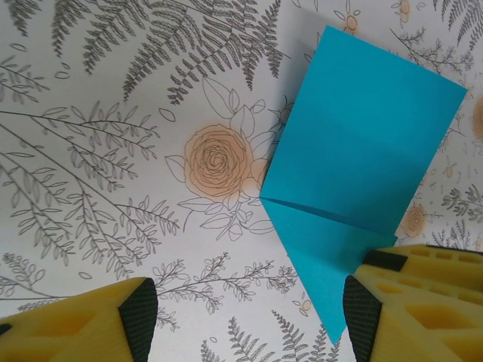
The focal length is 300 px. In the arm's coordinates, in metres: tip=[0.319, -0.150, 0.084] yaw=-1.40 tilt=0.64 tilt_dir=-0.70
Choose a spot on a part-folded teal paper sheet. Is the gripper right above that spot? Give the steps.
Part-folded teal paper sheet: at (344, 177)
Spot straight below the gripper: (183, 241)
Error right in the picture ≈ 0.094 m
Error up in the picture ≈ 0.031 m
Picture right, in the arm's axes = (cos(yaw), sin(yaw)) = (cos(-1.40), sin(-1.40)) = (0.170, -0.985)
Picture up, in the arm's axes = (-sin(yaw), cos(yaw)) = (0.985, 0.170)
Move = error right · picture right + error up · picture up = 0.094 · (0.170, -0.985) + 0.031 · (0.985, 0.170) = (0.047, -0.087) m
New position = tip + move = (0.319, -0.150) + (0.047, -0.087) = (0.366, -0.237) m
Distance to move = √(0.047² + (-0.087)²) = 0.099 m
Lined up (within 0.02 m)? 0.099 ≥ 0.02, so no
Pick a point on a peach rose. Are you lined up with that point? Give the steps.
Peach rose: at (219, 154)
Spot straight below the gripper: (183, 241)
Error right in the picture ≈ 0.021 m
Error up in the picture ≈ 0.045 m
Picture right, in the arm's axes = (cos(yaw), sin(yaw)) = (cos(-1.40), sin(-1.40)) = (0.170, -0.985)
Picture up, in the arm's axes = (-sin(yaw), cos(yaw)) = (0.985, 0.170)
Move = error right · picture right + error up · picture up = 0.021 · (0.170, -0.985) + 0.045 · (0.985, 0.170) = (0.048, -0.013) m
New position = tip + move = (0.319, -0.150) + (0.048, -0.013) = (0.367, -0.163) m
Distance to move = √(0.048² + (-0.013)²) = 0.050 m
Lined up (within 0.02 m)? 0.050 ≥ 0.02, so no
